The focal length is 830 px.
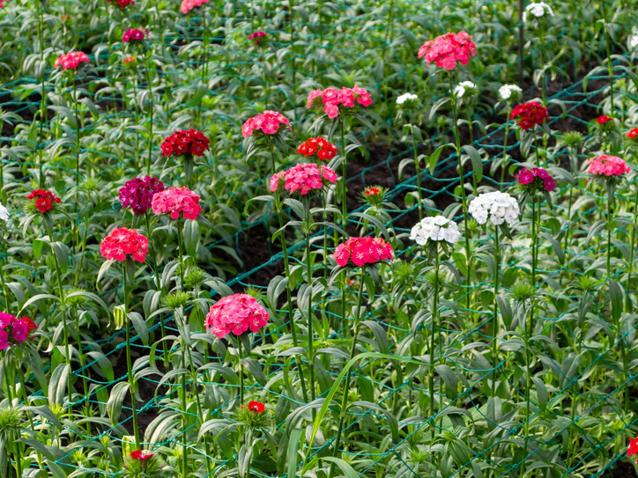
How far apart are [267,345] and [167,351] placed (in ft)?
1.25

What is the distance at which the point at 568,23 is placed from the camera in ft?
20.2

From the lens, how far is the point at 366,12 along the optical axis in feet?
20.8

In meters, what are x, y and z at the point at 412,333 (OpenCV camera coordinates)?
(0.33, 0.33, 2.92)

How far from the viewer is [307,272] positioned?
3129 mm

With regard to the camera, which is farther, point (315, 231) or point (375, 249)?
point (315, 231)

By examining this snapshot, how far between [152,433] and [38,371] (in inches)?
21.0

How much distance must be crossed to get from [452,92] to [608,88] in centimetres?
282

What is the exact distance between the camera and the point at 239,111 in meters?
4.85

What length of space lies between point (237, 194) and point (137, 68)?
0.86 meters

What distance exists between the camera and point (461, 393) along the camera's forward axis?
2851 mm

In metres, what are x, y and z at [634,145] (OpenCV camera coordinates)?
(1.40, -0.42, 3.63)

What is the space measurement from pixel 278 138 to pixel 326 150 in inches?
7.5

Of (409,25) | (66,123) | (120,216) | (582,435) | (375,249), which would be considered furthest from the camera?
(409,25)

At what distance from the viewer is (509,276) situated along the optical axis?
3.56 metres

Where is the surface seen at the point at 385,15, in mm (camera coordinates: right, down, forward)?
(473, -1586, 5892)

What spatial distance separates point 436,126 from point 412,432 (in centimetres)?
287

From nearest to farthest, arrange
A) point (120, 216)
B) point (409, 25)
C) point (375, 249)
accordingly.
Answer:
1. point (375, 249)
2. point (120, 216)
3. point (409, 25)

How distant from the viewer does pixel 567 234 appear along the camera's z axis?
12.2ft

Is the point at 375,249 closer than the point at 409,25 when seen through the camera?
Yes

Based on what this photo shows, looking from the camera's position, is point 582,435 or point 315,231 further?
point 315,231

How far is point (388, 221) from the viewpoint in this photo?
3715 mm

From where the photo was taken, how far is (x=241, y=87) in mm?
5104
